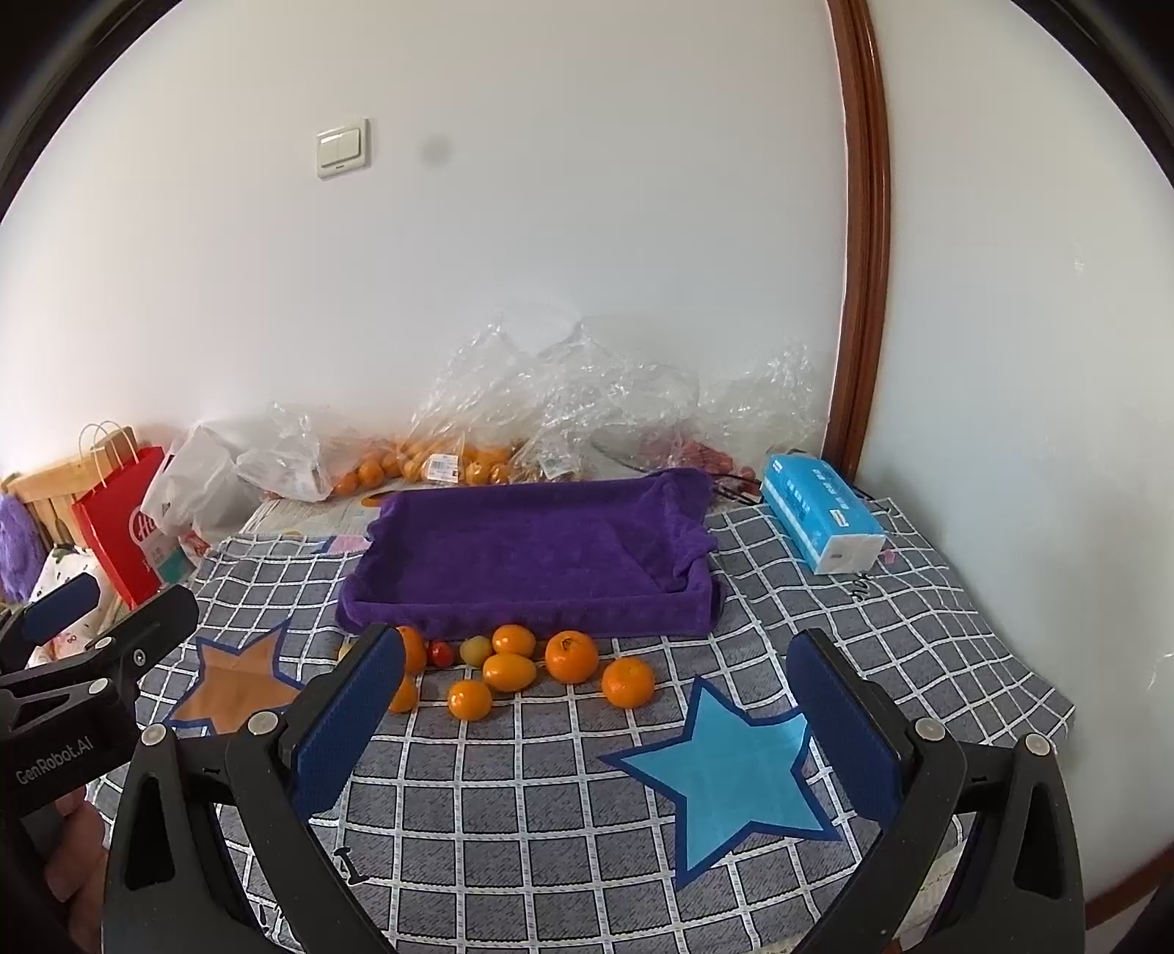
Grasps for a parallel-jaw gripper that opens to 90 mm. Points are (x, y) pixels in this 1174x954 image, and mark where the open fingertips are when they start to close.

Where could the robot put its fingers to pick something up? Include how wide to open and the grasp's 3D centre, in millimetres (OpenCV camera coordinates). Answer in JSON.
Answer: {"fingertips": [[618, 647], [636, 732]], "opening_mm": 82, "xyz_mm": [24, 144, 326]}

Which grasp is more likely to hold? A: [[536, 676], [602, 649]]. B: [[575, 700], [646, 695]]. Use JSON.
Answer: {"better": "A", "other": "misses"}

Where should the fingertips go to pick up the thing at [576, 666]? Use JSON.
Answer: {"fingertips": [[528, 692], [609, 636]]}

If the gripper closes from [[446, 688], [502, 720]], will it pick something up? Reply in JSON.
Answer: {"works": true}

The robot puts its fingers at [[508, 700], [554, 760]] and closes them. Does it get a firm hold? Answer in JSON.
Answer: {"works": false, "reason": "misses"}

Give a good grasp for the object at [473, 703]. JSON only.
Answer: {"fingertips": [[463, 676], [478, 741]]}

